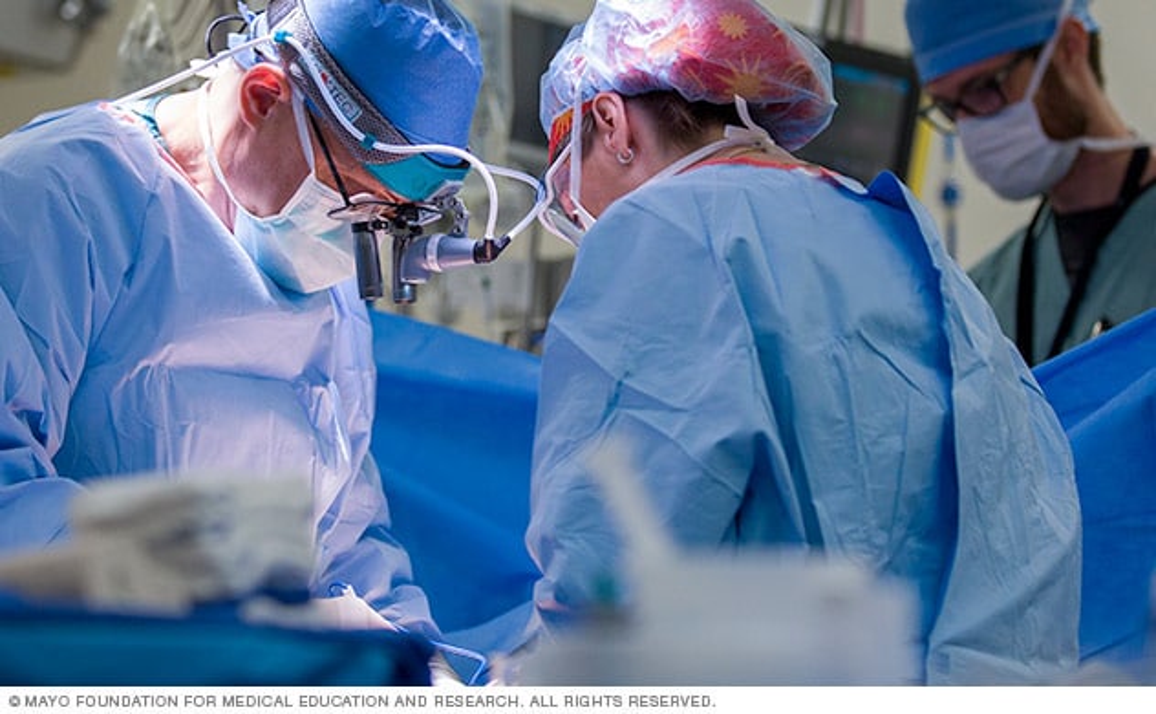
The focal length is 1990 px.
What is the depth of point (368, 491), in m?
2.504
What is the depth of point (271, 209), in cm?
231.0
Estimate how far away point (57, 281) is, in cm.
208.4
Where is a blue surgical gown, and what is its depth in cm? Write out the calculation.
Location: (807, 411)
Endpoints: (577, 273), (1076, 564)
Apparent size = √((1076 − 577)² + (564 − 273)²) = 578 px
Actual size ≈ 53.0 cm
Depth = focal length × actual size ÷ apparent size = 1990 × 53.0 ÷ 578 = 182.5 cm
